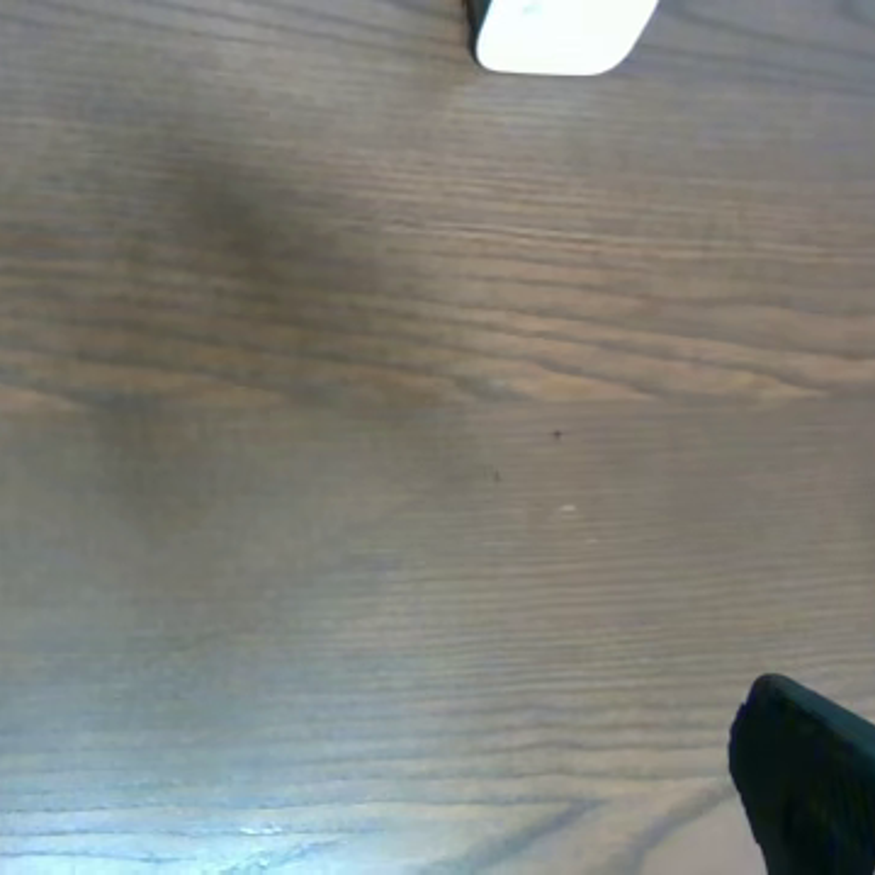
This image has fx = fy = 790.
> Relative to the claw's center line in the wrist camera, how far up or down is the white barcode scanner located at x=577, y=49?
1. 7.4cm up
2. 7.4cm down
1. 7.4cm up
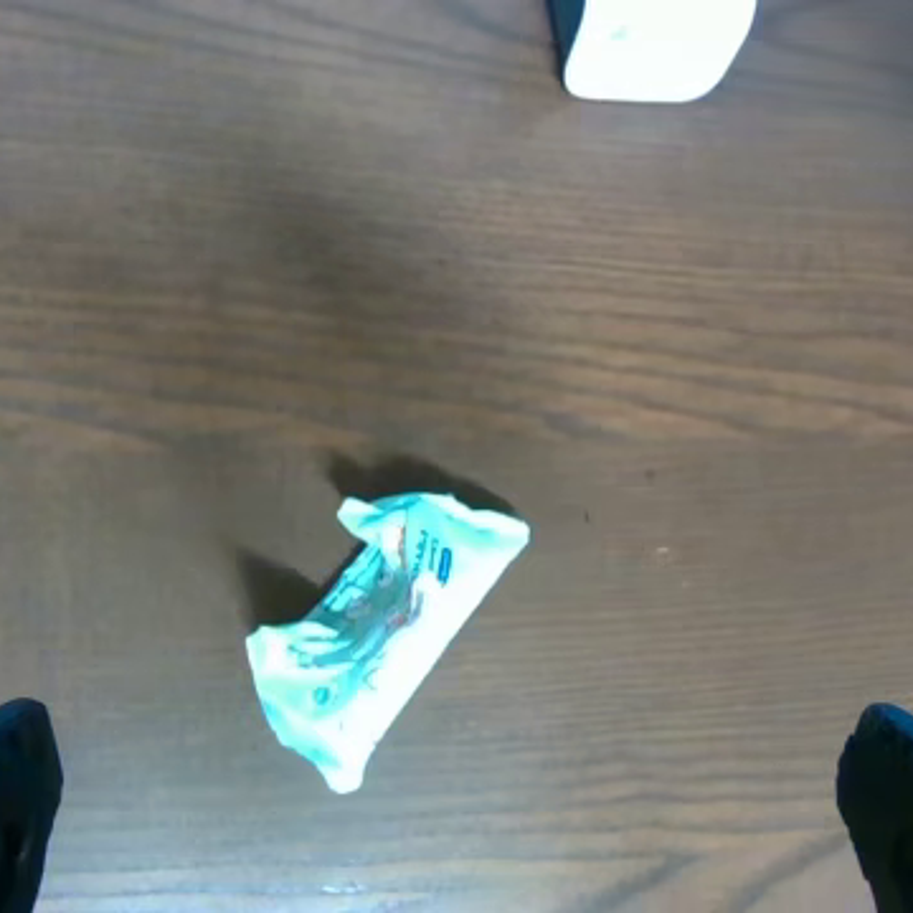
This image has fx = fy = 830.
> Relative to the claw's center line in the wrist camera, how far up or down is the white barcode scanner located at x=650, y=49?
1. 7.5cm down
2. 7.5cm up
2. 7.5cm up
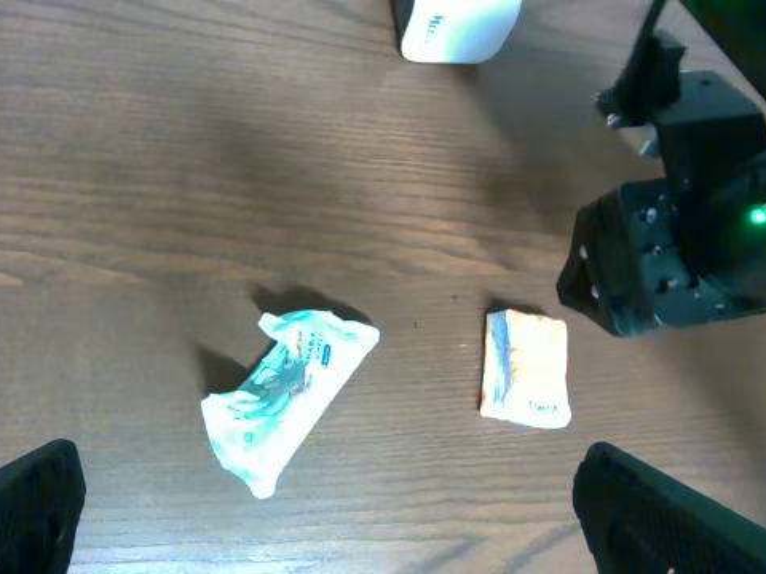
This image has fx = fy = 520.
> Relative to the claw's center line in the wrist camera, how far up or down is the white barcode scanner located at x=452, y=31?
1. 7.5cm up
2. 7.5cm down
1. 7.5cm up
